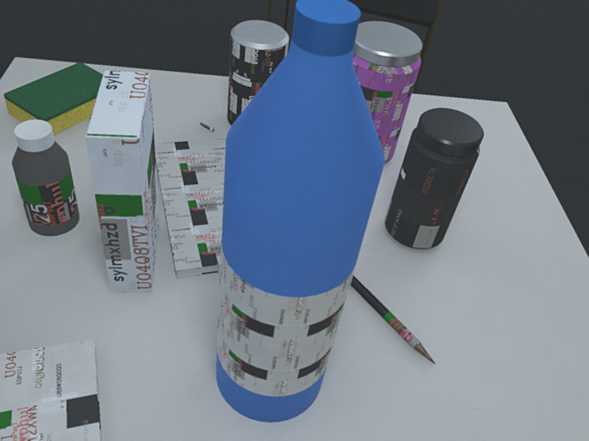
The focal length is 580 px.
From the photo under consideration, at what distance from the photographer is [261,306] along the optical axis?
35.0 centimetres

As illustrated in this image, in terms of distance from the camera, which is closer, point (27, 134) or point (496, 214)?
point (27, 134)

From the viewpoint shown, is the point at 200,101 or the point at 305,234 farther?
the point at 200,101

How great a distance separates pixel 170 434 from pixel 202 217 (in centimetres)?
22.4

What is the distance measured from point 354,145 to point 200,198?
342 millimetres

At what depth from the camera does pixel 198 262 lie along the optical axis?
0.539 metres

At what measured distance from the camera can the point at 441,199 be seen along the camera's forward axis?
1.799ft

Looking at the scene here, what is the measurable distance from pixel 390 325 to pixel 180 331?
0.187 metres

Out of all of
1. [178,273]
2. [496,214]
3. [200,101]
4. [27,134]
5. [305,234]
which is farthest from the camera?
[200,101]

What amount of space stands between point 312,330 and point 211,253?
0.674 feet

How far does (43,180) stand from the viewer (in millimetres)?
510

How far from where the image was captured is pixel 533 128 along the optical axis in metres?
2.554

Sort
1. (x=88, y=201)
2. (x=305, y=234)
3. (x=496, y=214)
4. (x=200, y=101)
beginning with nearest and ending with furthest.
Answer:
(x=305, y=234), (x=88, y=201), (x=496, y=214), (x=200, y=101)

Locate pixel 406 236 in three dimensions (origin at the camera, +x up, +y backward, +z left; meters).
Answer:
(-0.016, -0.588, -0.114)

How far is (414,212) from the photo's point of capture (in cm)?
56.6

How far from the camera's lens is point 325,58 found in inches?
10.43

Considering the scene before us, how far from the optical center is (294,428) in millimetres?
445

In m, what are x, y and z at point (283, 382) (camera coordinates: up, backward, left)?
(-0.114, -0.406, 0.008)

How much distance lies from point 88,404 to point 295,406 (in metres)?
0.154

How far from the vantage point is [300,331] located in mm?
365

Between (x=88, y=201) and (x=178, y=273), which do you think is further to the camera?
(x=88, y=201)

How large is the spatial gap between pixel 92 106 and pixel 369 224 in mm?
361

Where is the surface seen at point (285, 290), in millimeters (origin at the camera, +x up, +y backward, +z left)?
(-41, -336, 5)
